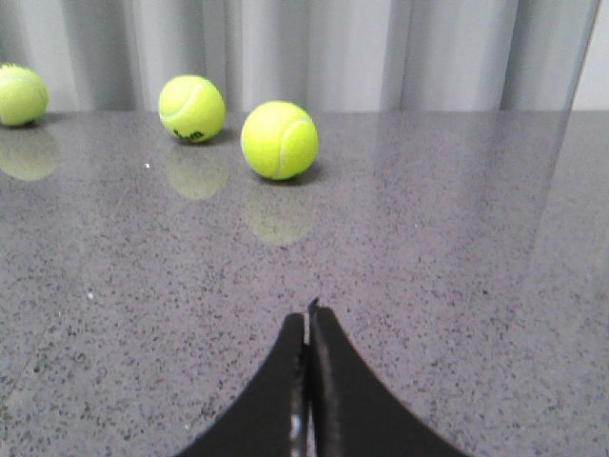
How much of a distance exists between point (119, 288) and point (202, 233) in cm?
7.5

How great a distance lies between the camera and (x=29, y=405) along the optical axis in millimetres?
193

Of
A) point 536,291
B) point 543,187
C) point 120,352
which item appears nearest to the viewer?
point 120,352

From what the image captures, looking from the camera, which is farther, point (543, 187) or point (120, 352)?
point (543, 187)

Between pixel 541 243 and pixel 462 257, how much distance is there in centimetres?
6.6

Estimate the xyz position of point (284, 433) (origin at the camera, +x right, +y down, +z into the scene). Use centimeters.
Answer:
(-0.2, 3.0, 6.6)

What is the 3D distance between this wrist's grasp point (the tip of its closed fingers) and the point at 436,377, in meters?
0.120

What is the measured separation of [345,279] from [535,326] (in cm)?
10.4

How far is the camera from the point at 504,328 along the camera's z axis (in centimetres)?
24.5

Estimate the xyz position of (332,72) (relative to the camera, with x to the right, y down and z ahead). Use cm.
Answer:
(4.1, -19.2, 62.5)

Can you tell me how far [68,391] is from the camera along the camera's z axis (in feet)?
0.656

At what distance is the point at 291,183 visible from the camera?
40.9cm

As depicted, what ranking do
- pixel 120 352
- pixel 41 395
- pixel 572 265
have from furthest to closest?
pixel 572 265 > pixel 120 352 > pixel 41 395

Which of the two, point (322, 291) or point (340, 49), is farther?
point (340, 49)

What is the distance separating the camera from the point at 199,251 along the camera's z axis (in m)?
0.303

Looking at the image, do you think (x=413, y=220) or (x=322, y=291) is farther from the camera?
(x=413, y=220)

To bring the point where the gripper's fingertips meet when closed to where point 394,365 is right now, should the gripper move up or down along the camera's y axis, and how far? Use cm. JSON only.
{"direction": "down", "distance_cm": 3.7}

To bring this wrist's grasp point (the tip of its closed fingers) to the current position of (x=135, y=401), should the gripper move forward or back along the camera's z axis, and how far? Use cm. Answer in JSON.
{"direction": "forward", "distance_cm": 8.0}

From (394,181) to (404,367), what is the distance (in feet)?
0.759

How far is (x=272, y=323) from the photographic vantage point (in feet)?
0.795

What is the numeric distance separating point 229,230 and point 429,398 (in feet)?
0.584

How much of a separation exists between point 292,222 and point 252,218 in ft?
0.099

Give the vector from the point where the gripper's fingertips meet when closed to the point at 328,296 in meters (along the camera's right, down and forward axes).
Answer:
(0.012, 0.013, 0.148)

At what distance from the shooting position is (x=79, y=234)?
0.318m

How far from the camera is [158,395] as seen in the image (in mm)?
199

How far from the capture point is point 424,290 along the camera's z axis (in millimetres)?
273

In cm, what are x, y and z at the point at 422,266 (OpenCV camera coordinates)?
(7.7, 3.1, 29.7)
